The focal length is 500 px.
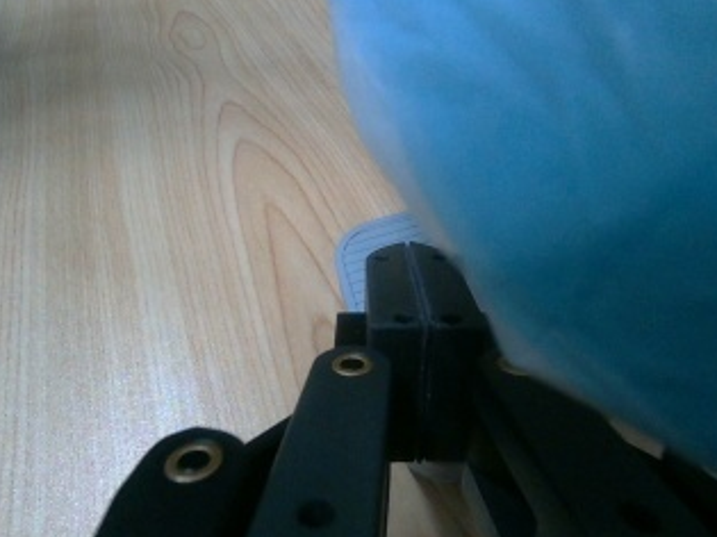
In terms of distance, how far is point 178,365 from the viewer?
131 mm

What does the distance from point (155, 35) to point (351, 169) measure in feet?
0.483

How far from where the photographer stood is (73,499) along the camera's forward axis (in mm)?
110

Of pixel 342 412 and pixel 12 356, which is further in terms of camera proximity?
pixel 12 356

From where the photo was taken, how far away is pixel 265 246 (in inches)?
6.17

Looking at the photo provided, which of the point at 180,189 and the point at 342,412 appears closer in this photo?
the point at 342,412

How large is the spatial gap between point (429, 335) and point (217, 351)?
0.247ft

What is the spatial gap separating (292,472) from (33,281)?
13.6 cm

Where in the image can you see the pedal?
(376,242)

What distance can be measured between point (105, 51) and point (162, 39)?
0.028 m

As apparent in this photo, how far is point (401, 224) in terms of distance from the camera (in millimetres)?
159

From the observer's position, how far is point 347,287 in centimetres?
14.6

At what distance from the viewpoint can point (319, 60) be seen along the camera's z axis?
229mm

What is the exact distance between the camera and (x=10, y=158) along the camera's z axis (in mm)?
188

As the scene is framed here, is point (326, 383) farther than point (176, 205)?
No

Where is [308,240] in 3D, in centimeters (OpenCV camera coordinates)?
(-1.6, -0.9, 15.8)

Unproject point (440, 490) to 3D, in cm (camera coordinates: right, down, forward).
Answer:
(1.6, 4.2, 9.3)

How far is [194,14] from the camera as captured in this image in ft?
0.861
